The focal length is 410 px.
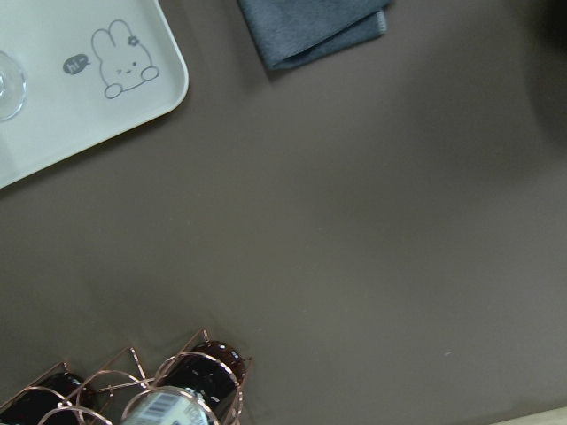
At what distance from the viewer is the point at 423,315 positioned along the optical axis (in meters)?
0.41

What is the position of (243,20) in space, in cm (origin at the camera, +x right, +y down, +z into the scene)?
(-3.8, -17.5, 37.5)

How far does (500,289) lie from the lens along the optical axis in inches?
15.52

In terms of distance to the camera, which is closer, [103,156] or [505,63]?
[505,63]

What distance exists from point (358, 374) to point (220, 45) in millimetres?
356

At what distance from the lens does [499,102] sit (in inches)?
14.32

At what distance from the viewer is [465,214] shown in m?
0.39

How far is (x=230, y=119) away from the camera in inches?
15.47

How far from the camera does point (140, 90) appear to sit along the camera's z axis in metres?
0.40

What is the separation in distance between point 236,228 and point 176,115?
125 mm

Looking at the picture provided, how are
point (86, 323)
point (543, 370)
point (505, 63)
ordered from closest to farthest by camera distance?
point (505, 63) → point (543, 370) → point (86, 323)

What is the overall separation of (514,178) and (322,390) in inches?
11.24

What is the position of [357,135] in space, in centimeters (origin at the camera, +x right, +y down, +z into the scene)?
(6.8, -7.0, 38.3)

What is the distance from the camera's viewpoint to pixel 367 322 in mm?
415

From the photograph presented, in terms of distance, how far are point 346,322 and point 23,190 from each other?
14.36 inches

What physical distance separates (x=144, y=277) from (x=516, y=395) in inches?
15.71

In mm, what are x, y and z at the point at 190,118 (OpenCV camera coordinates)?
(-92, -90, 397)

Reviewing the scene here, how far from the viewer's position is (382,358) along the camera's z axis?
1.380 ft

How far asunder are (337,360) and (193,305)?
0.529ft

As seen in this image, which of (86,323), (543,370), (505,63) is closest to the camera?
(505,63)

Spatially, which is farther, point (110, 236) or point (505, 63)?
point (110, 236)

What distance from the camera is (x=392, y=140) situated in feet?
1.25

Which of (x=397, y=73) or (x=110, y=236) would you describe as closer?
(x=397, y=73)
